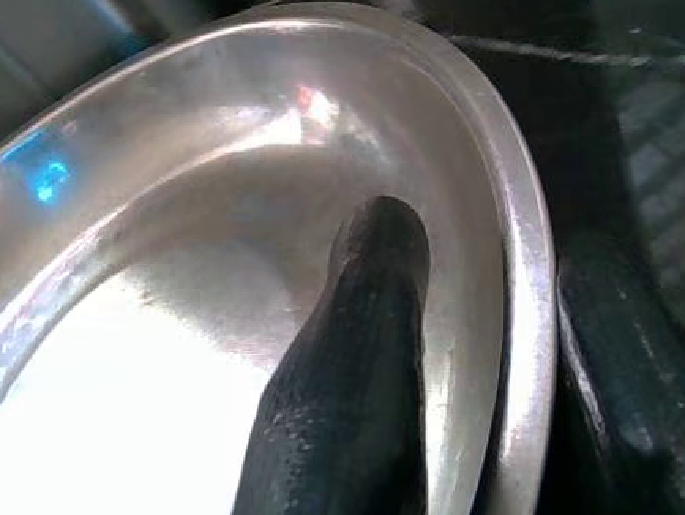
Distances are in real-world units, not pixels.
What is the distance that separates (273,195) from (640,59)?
0.096m

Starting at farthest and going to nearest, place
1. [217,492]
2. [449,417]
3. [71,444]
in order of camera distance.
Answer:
[71,444]
[217,492]
[449,417]

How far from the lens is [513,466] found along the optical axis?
6.9cm

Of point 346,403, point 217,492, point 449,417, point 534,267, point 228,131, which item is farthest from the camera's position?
point 228,131

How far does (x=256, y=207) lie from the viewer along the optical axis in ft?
0.564

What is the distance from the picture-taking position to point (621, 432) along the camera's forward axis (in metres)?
0.063

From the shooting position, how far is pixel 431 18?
0.573 feet

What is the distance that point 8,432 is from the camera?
0.559ft

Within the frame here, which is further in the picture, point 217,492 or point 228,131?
point 228,131

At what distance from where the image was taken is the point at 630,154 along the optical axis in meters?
0.125

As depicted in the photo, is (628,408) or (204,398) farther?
(204,398)

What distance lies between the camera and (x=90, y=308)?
7.27 inches

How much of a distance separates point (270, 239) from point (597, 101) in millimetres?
85

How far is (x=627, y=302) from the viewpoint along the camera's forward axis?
0.073m

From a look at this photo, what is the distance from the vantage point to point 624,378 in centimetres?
6.6

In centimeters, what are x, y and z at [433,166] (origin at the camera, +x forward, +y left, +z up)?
(13.5, -2.0, 2.0)

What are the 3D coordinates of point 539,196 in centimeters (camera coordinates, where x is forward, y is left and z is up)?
(9.4, -3.0, 0.9)

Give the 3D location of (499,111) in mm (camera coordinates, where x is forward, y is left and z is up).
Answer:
(110, -28, 26)

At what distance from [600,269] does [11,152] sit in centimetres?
19.4

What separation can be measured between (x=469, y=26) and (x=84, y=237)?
0.443 feet

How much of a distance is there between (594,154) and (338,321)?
83 mm

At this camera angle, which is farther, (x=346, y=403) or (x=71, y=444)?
(x=71, y=444)

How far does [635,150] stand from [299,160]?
0.085 m
